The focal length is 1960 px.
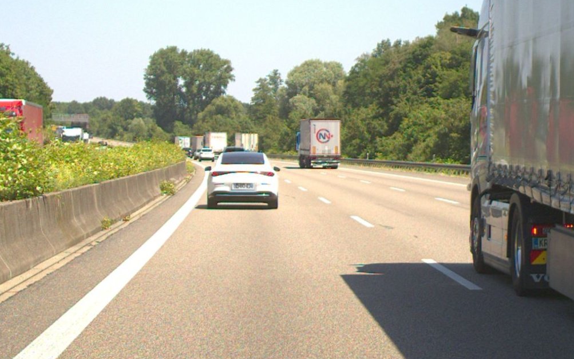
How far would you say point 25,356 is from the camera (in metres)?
14.1

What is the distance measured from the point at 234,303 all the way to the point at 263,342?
3.73m

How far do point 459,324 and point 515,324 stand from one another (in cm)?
49

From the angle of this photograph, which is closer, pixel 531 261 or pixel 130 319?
pixel 130 319

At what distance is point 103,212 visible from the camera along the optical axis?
35111mm

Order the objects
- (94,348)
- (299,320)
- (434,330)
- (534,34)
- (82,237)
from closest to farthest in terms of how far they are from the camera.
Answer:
(94,348) → (434,330) → (299,320) → (534,34) → (82,237)

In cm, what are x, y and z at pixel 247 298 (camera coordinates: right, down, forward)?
(-39, 118, 1954)

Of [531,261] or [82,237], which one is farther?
[82,237]

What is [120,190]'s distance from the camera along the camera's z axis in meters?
39.2

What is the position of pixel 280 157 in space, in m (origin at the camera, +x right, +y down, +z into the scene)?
(-0.16, -0.54, 47.86)

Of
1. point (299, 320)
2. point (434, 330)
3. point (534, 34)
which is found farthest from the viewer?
point (534, 34)

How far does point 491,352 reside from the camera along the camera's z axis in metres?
14.5

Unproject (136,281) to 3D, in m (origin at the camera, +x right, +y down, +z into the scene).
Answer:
(-1.65, 1.12, 21.50)

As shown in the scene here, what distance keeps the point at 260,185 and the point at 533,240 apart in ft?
90.3

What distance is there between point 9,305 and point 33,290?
6.40 feet

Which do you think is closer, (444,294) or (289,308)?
(289,308)

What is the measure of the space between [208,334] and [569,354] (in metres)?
3.02

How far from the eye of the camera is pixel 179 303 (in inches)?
740

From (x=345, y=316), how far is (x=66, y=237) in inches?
436

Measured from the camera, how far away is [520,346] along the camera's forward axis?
15.1m

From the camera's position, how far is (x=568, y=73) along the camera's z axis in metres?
17.8

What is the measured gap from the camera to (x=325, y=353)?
14333 millimetres

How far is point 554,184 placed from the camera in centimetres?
1820
